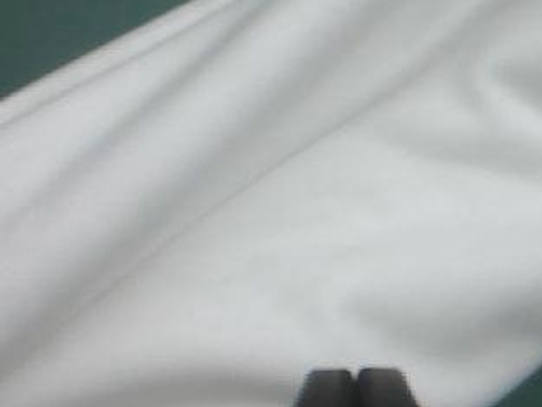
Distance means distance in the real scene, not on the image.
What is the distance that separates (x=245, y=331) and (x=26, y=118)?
0.252 feet

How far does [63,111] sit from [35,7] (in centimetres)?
3.1

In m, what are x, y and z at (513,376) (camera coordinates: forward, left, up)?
(0.235, -0.068, -0.049)

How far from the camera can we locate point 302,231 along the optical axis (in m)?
0.229

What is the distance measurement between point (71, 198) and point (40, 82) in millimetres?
33

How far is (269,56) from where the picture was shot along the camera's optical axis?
9.22 inches

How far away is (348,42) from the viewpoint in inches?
9.43

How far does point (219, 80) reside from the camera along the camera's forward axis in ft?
0.753

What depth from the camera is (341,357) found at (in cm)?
22.2

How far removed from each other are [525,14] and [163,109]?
11.0cm

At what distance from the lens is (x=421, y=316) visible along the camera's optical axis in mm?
233

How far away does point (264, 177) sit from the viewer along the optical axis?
0.760 feet

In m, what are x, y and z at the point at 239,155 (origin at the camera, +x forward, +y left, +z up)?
(0.230, 0.008, 0.013)

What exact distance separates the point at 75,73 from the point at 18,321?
0.214 feet

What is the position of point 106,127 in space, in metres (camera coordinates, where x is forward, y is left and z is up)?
(0.223, 0.041, 0.019)

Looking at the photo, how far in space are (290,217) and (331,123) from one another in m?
0.031

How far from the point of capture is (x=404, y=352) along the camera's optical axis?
0.228m

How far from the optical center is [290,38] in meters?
0.236
